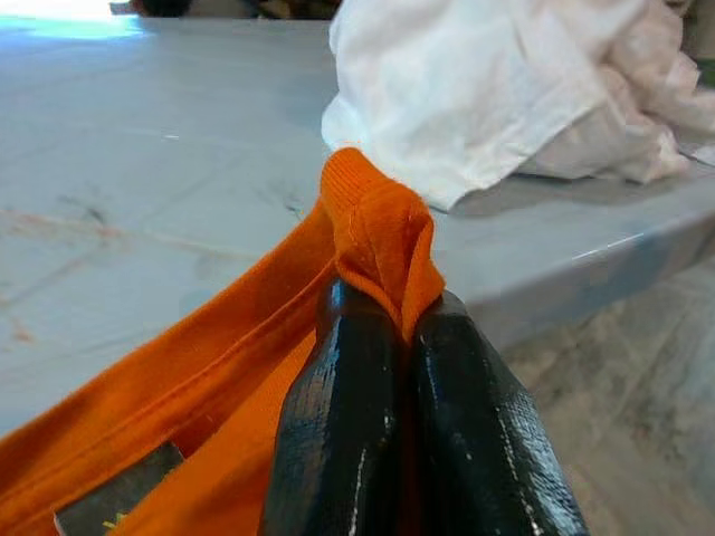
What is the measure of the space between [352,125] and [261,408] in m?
0.228

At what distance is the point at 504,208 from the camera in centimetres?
23.7

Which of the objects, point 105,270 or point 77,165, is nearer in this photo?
point 105,270

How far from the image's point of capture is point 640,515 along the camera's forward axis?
2.791ft

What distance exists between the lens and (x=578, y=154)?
25.5 cm

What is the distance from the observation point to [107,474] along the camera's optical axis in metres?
0.110

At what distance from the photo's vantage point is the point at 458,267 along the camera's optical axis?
7.67 inches

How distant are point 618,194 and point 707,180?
0.075 metres

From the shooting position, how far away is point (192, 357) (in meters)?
0.127

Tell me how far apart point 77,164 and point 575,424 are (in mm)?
1055

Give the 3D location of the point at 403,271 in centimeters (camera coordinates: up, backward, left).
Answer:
(-0.1, -7.9, -0.8)

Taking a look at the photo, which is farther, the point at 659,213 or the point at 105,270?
the point at 659,213

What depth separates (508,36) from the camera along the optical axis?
0.240 meters

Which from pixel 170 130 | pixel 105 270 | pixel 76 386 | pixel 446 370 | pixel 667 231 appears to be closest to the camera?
pixel 446 370

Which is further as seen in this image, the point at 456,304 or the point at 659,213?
the point at 659,213

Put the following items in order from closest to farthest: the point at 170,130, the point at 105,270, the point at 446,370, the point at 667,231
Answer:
the point at 446,370
the point at 105,270
the point at 667,231
the point at 170,130

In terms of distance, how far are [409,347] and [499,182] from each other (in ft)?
0.692

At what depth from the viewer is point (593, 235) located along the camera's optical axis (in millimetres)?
222

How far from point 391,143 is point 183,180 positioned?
0.392 ft

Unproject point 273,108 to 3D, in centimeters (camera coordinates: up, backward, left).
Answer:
(12.9, -36.5, 7.0)

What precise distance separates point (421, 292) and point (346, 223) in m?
0.019

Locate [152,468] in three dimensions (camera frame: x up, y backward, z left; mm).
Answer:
(-49, -109, 50)

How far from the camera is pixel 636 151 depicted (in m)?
0.264
